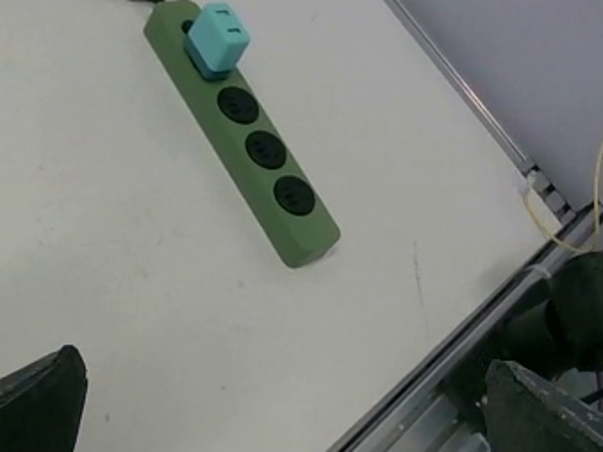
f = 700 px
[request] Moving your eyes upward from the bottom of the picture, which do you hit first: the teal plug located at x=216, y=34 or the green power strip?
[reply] the green power strip
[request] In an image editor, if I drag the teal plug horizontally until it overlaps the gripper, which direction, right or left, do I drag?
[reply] right
